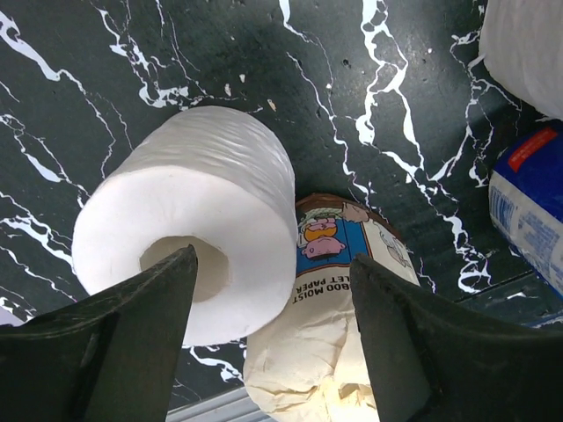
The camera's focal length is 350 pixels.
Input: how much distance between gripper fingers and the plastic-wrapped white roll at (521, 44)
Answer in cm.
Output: ~16.0 cm.
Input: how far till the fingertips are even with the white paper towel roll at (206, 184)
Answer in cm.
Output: ~1.4 cm.
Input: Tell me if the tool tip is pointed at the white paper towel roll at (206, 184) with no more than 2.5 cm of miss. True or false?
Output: False.
